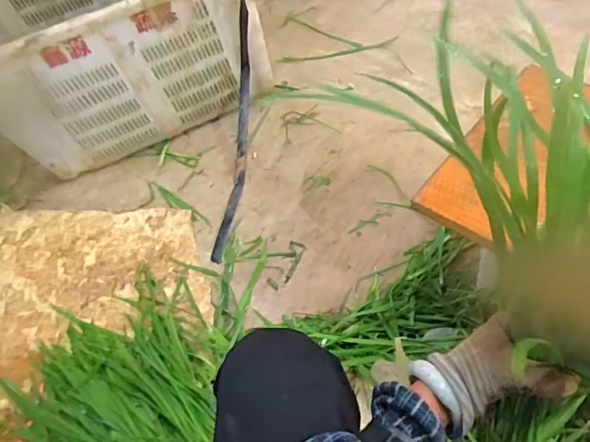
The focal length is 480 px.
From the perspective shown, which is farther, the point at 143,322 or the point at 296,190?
the point at 296,190

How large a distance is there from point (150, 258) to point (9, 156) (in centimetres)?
43.7

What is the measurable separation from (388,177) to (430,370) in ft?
2.44

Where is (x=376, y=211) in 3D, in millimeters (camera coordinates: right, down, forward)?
(183, -20, 1037)

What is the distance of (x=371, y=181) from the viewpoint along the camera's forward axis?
109.0 centimetres

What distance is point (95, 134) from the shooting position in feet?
3.84

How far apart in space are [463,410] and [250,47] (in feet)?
3.33

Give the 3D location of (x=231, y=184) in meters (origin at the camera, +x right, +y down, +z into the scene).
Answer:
(-0.132, -0.080, 1.151)

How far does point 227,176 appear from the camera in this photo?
3.814 ft

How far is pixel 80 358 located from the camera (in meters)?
0.93

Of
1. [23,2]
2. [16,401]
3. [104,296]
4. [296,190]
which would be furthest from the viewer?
[23,2]

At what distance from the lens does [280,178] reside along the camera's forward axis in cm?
114.2

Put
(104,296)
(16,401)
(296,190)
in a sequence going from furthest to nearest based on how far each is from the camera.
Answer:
(296,190) > (104,296) > (16,401)

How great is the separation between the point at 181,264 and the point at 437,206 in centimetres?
59.2

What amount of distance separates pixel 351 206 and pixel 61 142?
63.9cm

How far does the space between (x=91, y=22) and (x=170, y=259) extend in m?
0.46

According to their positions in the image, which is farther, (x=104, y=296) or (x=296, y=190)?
(x=296, y=190)

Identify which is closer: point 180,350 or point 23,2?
point 180,350

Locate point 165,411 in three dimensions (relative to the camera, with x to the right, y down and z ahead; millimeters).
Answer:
(-202, 313, 825)

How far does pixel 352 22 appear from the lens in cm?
152.3

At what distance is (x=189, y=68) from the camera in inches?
45.69

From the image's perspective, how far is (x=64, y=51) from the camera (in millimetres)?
1024

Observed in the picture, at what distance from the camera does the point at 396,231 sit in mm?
996
